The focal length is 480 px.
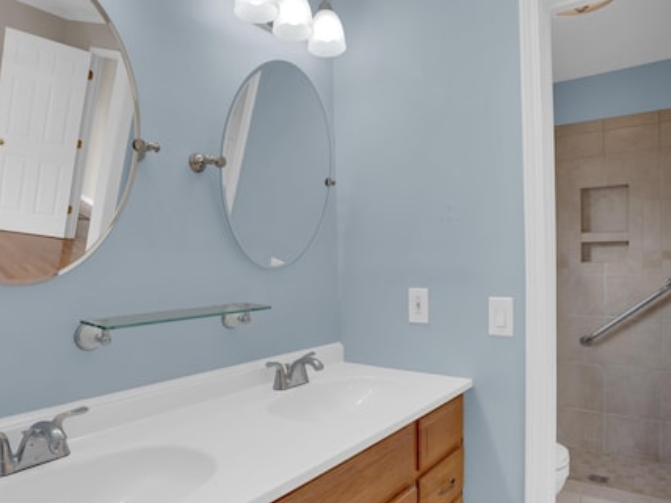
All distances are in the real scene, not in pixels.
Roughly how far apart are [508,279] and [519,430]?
19.1 inches

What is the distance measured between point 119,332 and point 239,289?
1.34 feet

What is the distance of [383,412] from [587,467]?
2.18 metres

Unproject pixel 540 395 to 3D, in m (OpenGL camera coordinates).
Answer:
(0.64, -0.45, -1.46)

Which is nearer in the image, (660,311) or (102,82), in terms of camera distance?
(102,82)

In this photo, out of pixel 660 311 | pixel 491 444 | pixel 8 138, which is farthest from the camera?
pixel 660 311

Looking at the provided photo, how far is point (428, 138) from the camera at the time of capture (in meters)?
1.72

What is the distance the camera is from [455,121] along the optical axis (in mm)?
1660

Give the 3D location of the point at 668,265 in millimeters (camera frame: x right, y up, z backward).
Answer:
(1919, -86, -2731)

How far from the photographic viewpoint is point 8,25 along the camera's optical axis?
1.07 metres

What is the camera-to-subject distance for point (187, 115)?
142cm

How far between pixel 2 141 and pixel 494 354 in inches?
56.8

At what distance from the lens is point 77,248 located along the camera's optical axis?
45.5 inches

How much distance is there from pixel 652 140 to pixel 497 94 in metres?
1.80

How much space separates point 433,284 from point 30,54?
130cm

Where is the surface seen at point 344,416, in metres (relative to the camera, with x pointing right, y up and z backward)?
(0.02, -0.44, -1.25)

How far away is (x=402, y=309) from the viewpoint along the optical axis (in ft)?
5.79

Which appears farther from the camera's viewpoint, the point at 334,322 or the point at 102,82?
the point at 334,322

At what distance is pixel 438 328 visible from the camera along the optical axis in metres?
1.68

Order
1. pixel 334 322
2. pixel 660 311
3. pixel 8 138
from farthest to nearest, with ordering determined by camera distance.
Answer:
pixel 660 311
pixel 334 322
pixel 8 138

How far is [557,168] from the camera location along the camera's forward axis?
3.09m

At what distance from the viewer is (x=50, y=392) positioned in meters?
1.08

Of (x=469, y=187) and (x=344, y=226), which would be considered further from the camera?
(x=344, y=226)
